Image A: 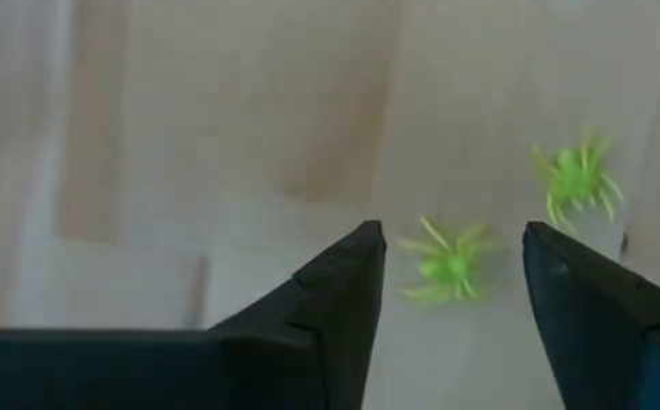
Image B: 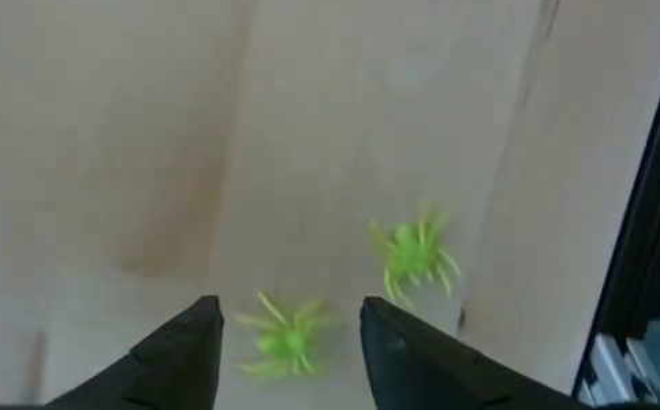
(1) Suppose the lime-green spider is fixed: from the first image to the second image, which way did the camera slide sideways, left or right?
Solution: right
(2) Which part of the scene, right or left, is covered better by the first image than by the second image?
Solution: left
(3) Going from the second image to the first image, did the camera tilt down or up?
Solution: down
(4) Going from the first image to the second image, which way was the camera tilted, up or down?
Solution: up
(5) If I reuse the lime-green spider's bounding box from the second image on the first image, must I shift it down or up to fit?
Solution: up
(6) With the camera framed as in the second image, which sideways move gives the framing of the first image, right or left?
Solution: left
